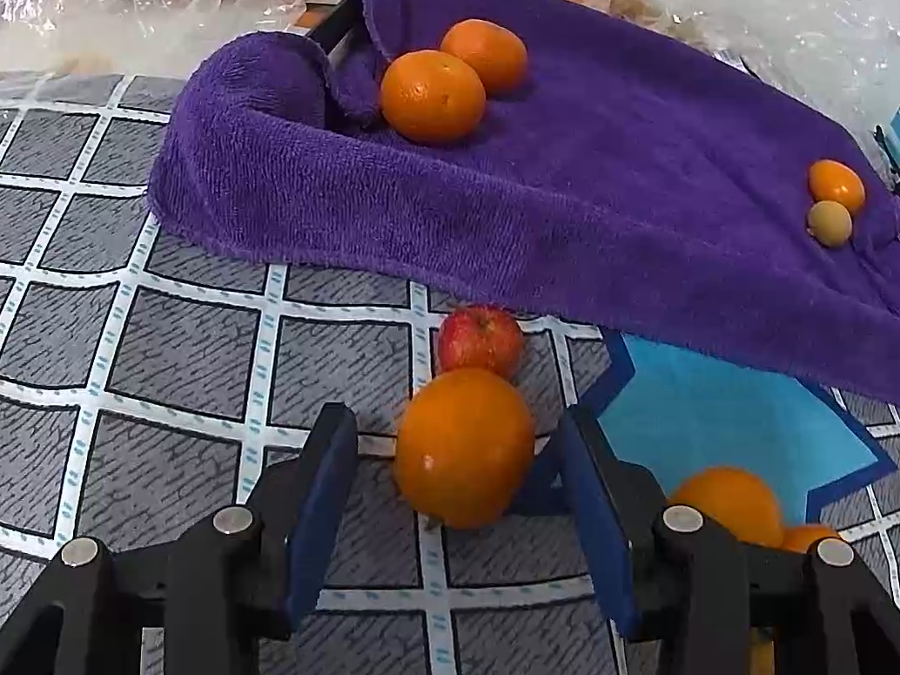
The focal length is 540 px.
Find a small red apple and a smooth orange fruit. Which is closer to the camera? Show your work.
Small red apple: pixel (477, 334), depth ≈ 13.3 cm
Smooth orange fruit: pixel (463, 456), depth ≈ 10.3 cm
Comparison: 10.3 < 13.3
Closer to the camera: smooth orange fruit
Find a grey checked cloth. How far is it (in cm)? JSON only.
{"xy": [3, 369], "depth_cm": 10.6}
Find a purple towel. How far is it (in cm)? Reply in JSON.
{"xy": [637, 192], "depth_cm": 21.5}
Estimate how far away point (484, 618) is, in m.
0.102
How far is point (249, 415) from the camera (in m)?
0.122
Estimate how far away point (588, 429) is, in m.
0.102
